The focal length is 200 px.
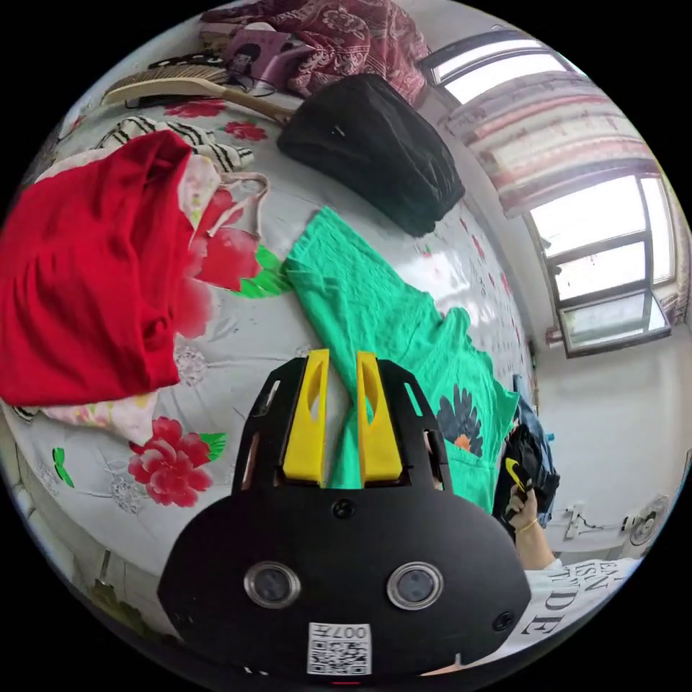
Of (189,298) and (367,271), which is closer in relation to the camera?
(189,298)

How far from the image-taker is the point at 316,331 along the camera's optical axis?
0.190 m

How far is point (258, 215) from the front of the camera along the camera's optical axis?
163 mm

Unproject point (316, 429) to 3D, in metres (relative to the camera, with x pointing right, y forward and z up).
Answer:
(-0.012, 0.074, -0.030)

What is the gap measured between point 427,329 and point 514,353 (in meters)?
0.895

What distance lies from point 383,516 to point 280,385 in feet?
0.230

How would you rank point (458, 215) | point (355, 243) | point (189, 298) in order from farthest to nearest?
point (458, 215) > point (355, 243) > point (189, 298)

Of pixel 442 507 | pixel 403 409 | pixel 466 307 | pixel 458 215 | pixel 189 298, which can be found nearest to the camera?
pixel 442 507

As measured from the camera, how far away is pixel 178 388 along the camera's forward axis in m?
0.115

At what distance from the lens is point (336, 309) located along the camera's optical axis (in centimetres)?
18.9

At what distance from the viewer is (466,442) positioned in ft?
1.115

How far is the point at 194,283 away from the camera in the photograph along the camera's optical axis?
0.129 m

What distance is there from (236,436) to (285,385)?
8.6 cm

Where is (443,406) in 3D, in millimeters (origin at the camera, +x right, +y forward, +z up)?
(157, 303, -89)

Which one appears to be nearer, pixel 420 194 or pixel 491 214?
pixel 420 194

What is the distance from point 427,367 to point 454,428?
13.5 cm

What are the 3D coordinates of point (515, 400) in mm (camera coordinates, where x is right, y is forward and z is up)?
(474, 447, -138)

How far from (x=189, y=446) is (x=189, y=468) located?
0.058 ft

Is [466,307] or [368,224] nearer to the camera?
[368,224]

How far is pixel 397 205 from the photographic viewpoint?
10.59 inches

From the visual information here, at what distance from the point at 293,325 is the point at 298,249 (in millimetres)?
81

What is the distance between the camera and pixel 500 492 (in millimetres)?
465

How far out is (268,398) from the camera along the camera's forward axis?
0.282ft
